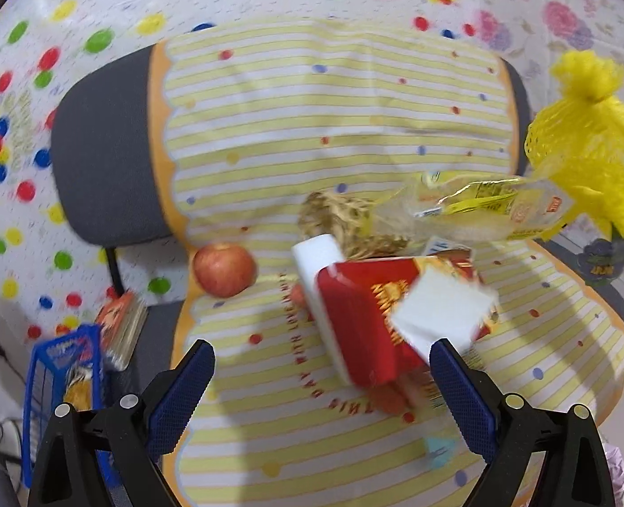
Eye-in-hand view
Question: which one closer to camera, the surface at column 168, row 344 or the surface at column 312, row 268?
Answer: surface at column 312, row 268

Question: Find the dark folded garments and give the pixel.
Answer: not in the image

Question: Locate the yellow striped cloth with one point.
Answer: column 284, row 431

Question: Looking at this photo, what's the depth of the red apple at column 224, row 269 in centimeters?
Answer: 31.7

